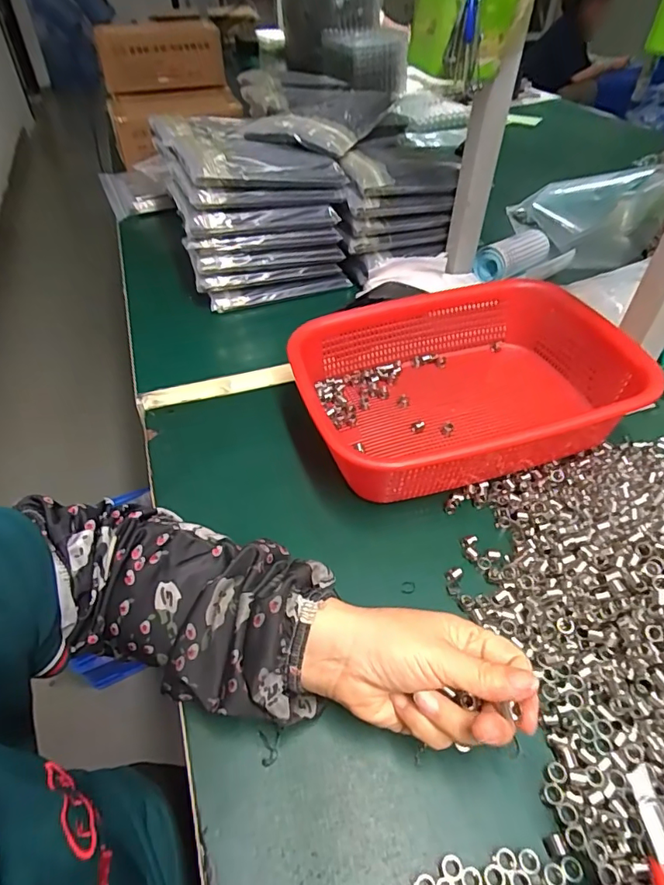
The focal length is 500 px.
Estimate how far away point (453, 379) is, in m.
0.411
